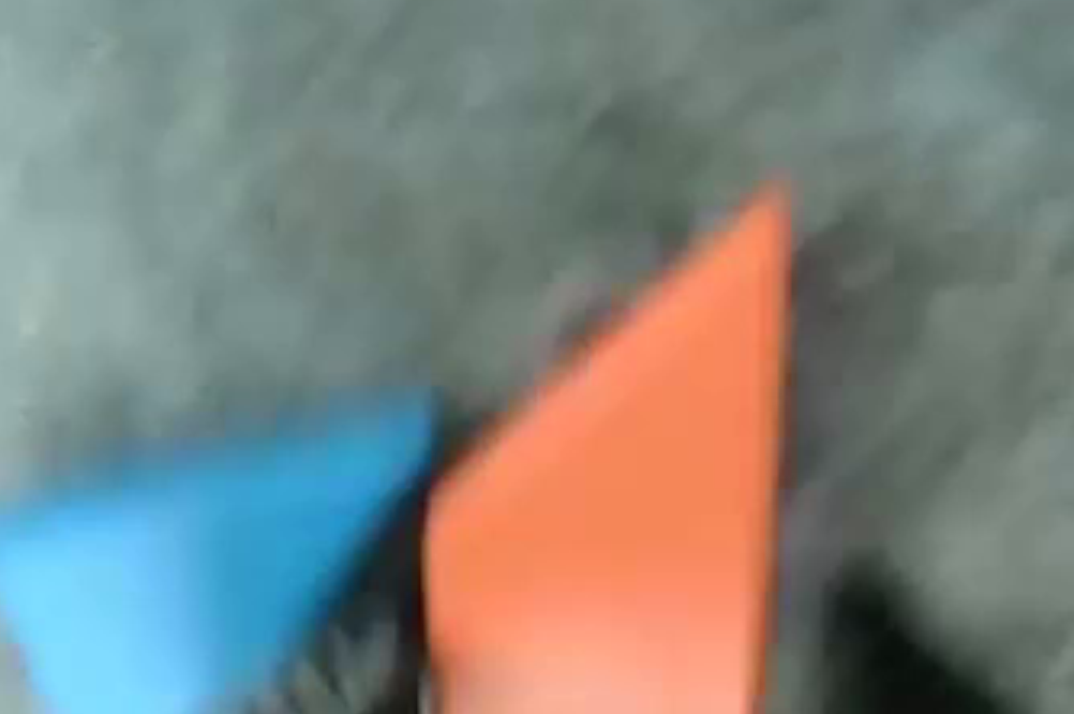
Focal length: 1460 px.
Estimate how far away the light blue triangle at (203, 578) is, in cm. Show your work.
Actual span: about 3.3 cm
Edges: (26, 669), (432, 461)
Span in pixels = sqrt((432 - 26)^2 + (669 - 461)^2) = 456 px
Depth = focal length * actual span / span in pixels = 1460 * 3.3 / 456 = 10.6 cm
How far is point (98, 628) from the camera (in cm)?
10.5
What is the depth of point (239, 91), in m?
0.097
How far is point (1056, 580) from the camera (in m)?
0.115
